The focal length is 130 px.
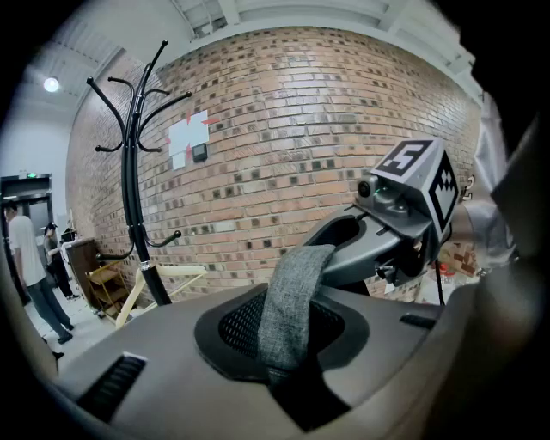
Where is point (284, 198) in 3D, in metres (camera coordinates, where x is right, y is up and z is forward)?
(0.042, 0.101, 0.626)

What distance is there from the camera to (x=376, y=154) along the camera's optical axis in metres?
0.556

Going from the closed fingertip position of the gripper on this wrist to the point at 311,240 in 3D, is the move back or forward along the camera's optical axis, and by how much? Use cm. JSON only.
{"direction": "forward", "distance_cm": 2.8}

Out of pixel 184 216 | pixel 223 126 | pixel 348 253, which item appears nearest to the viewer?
pixel 348 253

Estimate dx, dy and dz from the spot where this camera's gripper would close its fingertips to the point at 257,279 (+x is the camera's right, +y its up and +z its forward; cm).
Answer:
(-11.8, -29.7, 59.8)

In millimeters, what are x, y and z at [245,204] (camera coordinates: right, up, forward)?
(-157, 74, 641)

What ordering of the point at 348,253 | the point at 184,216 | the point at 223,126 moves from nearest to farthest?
the point at 348,253 < the point at 223,126 < the point at 184,216

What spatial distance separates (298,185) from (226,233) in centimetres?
45.2

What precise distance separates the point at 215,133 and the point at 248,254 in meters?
0.687

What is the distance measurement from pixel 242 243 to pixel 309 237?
58.8 cm

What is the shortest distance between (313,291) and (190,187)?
2.603 ft

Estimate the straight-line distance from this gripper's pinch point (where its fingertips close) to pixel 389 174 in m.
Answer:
0.136

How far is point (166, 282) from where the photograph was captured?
762 millimetres

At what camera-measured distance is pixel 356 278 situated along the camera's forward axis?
89 millimetres

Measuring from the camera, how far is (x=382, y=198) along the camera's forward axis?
0.097 meters

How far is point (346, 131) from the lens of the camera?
549 millimetres

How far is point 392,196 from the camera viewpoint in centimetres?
9.0

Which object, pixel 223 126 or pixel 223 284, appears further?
pixel 223 284

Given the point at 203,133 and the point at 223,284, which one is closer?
the point at 203,133

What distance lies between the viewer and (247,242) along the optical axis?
2.212 feet

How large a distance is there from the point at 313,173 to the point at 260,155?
0.890 ft

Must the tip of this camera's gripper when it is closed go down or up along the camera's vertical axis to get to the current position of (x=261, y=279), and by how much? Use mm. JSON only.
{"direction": "down", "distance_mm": 295}

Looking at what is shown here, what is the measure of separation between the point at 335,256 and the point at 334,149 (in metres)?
0.653

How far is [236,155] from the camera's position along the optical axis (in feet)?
1.975

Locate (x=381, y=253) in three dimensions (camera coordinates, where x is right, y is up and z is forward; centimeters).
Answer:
(7.8, -2.5, 7.8)

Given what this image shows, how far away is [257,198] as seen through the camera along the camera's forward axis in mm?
633

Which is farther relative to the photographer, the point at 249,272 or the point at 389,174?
the point at 249,272
